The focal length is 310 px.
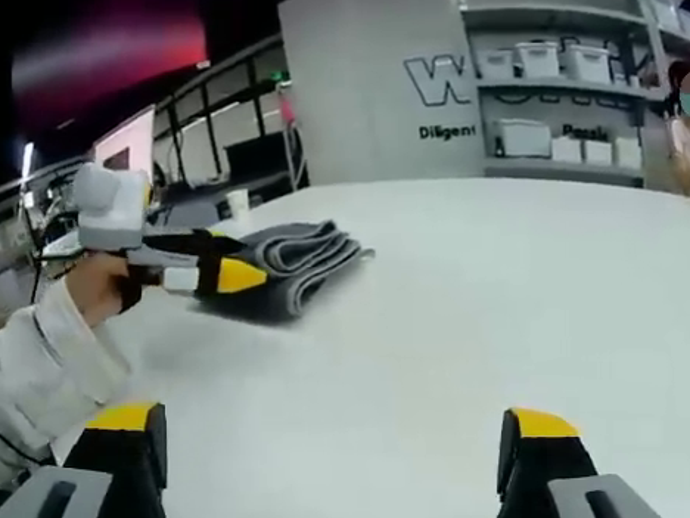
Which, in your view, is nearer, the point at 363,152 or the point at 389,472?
the point at 389,472

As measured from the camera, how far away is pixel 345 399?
0.214 meters

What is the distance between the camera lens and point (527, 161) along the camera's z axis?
1.844 meters

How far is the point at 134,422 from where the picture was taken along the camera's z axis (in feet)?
0.248

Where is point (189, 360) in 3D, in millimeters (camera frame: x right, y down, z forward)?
(-156, 103, 278)

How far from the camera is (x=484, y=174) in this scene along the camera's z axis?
2.445 meters

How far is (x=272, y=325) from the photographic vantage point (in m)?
0.324

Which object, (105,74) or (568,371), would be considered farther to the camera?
(105,74)

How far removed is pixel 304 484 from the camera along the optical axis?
0.147 meters

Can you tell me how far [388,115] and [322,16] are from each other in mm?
1213

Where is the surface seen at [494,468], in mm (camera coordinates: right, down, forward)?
(89, 119, 136)

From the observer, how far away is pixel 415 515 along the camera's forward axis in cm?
12.0

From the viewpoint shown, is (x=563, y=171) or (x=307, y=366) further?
(x=563, y=171)

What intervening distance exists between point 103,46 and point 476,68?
2359 millimetres

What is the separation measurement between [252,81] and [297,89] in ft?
4.191

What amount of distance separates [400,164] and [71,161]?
561.1 cm

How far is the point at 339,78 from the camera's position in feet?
8.454

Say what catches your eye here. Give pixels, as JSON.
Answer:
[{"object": "white sleeve", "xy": [27, 369]}]
